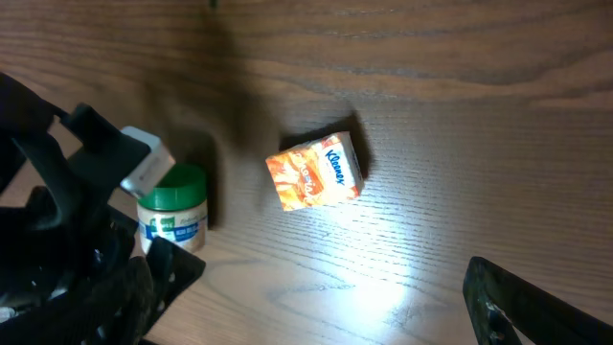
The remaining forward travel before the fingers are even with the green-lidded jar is 17.0 centimetres.
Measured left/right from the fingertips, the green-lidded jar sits 12.2 centimetres to the left.
